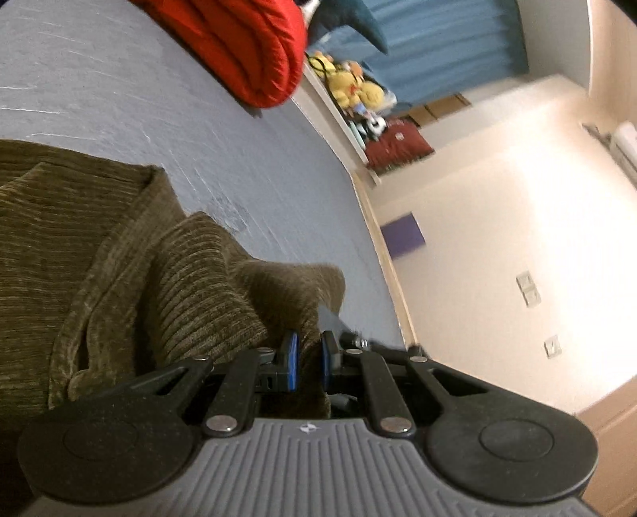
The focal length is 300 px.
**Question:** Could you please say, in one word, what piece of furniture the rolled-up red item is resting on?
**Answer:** Bed

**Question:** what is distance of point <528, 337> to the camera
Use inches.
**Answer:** approx. 44.3 inches

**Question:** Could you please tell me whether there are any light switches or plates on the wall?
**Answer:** Yes, there are small plates on the wall.

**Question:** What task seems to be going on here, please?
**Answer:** Handling or folding clothing

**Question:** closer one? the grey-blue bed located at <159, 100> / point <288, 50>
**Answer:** the grey-blue bed located at <159, 100>

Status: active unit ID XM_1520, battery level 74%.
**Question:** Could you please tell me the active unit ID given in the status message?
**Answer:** XM_1520

